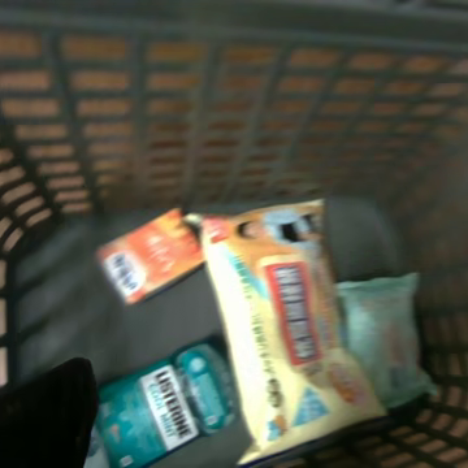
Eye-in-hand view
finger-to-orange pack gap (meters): 0.280
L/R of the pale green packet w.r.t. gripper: right
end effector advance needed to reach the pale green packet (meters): 0.237
